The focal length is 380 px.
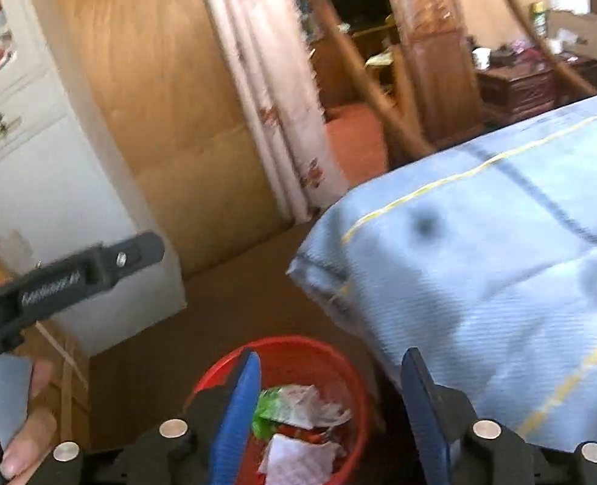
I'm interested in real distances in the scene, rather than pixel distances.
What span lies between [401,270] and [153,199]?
148.6 centimetres

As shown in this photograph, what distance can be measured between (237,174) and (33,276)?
1.531 meters

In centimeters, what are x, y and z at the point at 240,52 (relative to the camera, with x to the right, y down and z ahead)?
(-24.7, -76.1, 135.4)

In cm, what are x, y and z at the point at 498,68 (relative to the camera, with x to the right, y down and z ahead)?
(94.9, -86.8, 149.5)

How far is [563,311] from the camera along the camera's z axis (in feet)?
0.476

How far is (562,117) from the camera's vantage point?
11.77 inches

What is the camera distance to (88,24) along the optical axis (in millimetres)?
1106

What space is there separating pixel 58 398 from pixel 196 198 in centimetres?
99.0

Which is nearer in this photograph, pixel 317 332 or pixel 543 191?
pixel 543 191

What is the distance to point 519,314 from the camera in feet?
0.494

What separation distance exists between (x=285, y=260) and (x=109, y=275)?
4.343 feet

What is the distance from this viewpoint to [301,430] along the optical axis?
37.4 centimetres

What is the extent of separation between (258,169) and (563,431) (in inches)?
62.93

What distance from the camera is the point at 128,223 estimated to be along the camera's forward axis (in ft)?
3.692

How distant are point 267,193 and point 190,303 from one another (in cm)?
60.9

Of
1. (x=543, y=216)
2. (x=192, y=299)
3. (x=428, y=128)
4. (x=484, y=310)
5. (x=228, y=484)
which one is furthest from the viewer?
(x=192, y=299)

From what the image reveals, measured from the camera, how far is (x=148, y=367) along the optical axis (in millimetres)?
1176

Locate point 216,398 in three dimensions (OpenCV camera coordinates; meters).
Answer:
(-0.022, 0.040, 0.090)

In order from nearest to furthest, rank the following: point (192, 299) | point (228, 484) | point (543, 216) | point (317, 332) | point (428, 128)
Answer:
point (228, 484) → point (543, 216) → point (428, 128) → point (317, 332) → point (192, 299)

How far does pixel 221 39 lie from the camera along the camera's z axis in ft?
4.293

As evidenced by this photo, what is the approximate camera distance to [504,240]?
7.60 inches

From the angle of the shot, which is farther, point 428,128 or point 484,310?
point 428,128
